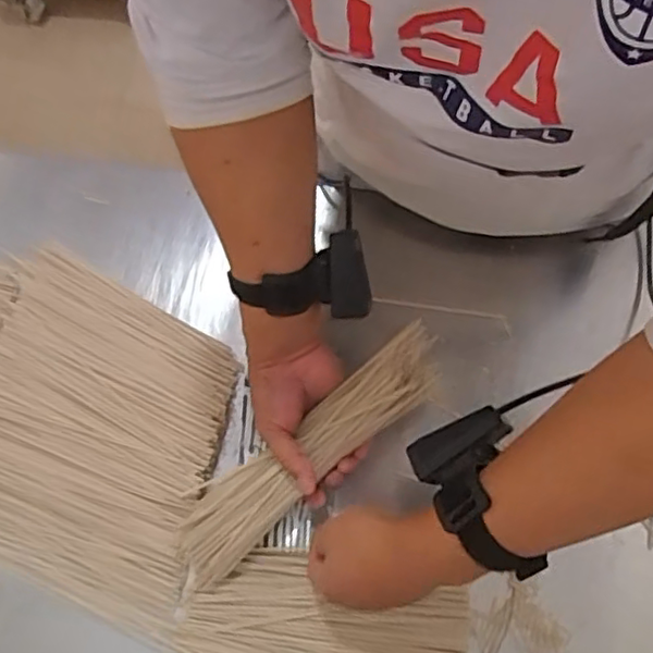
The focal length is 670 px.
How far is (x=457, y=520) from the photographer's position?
401 millimetres

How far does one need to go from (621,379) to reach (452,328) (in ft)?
1.278

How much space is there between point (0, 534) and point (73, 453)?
0.322ft

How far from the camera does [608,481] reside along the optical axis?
34.1cm

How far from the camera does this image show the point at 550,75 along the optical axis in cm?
30.4

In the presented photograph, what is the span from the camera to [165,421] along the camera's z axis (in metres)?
0.635

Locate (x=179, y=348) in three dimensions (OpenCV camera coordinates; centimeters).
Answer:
(-14.8, 2.2, 66.9)

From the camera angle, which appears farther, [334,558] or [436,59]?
[334,558]

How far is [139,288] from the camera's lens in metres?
0.701

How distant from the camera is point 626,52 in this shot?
267 mm

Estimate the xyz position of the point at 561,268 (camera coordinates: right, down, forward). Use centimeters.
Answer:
(25.9, -6.4, 73.6)

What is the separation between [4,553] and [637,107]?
0.626 metres

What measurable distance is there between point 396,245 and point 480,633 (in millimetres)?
411

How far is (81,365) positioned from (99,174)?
0.227 metres

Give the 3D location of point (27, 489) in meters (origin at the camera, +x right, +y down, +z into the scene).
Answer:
(-0.281, 0.153, 0.625)

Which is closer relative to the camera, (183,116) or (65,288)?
(183,116)

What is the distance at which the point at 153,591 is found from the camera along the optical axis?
1.942 ft

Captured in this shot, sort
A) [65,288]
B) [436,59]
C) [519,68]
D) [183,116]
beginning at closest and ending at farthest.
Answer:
[519,68] → [436,59] → [183,116] → [65,288]

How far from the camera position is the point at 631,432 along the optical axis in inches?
13.20

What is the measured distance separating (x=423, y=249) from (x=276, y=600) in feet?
1.336

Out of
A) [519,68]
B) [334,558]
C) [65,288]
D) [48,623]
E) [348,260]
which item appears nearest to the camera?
[519,68]

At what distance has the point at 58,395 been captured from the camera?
648mm
